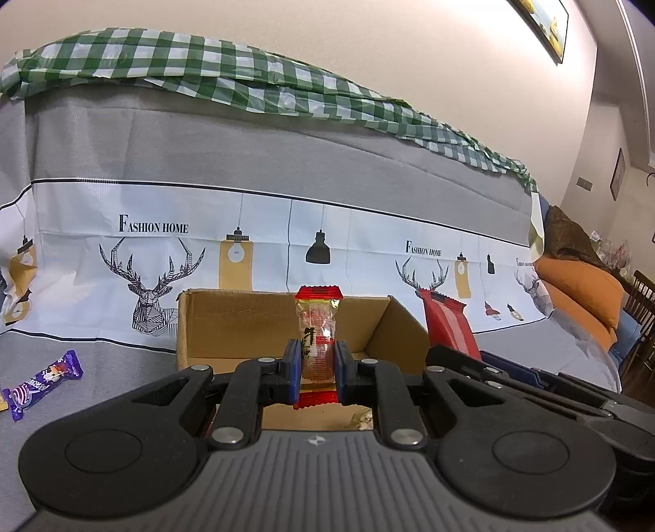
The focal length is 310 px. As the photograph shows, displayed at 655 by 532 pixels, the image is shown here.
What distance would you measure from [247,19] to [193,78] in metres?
0.257

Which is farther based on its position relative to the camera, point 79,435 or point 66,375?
point 66,375

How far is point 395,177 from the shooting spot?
0.664m

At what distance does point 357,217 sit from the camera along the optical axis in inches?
25.33

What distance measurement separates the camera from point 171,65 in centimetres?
37.1

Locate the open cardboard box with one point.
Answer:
(229, 323)

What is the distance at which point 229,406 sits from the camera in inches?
2.77

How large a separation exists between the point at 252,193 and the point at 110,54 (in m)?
0.382

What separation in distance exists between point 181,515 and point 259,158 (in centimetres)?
54.7

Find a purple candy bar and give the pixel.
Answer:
(41, 383)

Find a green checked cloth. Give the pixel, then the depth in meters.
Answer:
(205, 78), 0.404 meters

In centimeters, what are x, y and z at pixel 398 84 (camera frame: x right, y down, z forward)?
(21.6, -51.0, 68.5)

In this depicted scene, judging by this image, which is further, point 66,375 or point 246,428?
point 66,375

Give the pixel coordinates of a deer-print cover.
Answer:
[164, 254]

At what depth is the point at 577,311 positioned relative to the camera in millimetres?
854

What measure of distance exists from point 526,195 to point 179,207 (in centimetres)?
121.7

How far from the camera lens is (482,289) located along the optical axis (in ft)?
2.740

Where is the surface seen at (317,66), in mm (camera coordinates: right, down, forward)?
(-4, -485, 590)

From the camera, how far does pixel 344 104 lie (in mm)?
550

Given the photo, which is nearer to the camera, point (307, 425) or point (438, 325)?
point (438, 325)

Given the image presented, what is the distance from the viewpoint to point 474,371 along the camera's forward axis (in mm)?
136
